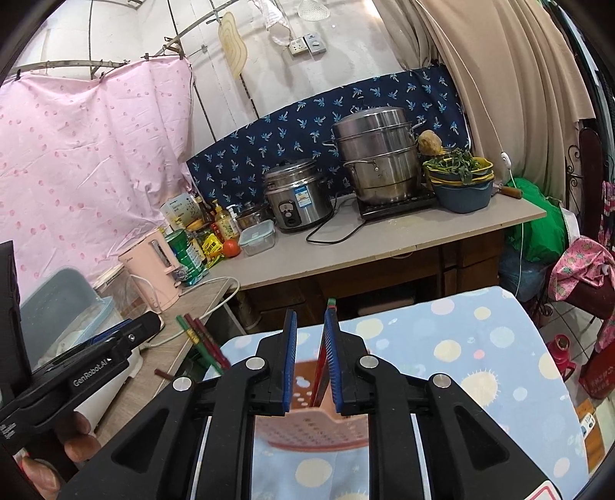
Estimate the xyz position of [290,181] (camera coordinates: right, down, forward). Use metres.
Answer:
(-0.072, -0.292, 0.868)

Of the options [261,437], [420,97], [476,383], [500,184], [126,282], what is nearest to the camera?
[476,383]

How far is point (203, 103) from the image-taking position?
105.4 centimetres

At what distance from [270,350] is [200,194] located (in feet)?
4.529

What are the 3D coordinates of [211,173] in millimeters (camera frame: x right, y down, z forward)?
(-535, -468, 1173)

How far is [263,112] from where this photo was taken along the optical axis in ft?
3.510

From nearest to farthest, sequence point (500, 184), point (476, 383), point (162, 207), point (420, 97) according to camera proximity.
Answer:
point (476, 383) → point (500, 184) → point (420, 97) → point (162, 207)

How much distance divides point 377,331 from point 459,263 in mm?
510

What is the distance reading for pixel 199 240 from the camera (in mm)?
1021

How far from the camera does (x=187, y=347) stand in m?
0.490

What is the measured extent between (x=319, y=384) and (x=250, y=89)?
4.374 feet

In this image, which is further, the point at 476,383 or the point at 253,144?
the point at 253,144

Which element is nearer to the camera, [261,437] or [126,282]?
[261,437]

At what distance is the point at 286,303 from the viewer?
35.00 inches

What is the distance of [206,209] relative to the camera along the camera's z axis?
111.6 centimetres

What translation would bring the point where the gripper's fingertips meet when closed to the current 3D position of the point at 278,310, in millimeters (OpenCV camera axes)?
(-120, 167, 780)

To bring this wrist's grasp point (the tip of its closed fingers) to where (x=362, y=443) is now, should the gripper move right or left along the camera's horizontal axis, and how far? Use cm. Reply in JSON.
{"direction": "right", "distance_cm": 7.0}

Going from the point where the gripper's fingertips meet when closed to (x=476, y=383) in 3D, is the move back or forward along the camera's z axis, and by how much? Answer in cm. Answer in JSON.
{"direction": "forward", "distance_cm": 11.7}

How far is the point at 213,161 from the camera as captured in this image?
1131 mm

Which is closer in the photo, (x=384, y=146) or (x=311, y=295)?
(x=384, y=146)

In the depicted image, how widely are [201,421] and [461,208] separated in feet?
2.606

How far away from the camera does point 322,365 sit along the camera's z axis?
0.771 ft

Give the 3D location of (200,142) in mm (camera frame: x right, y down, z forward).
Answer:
(-636, -677, 1174)

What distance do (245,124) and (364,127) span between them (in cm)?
75.6

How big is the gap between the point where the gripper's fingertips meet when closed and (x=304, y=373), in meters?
0.162

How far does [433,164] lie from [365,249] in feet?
1.175

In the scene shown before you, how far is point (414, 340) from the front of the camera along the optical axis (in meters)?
0.371
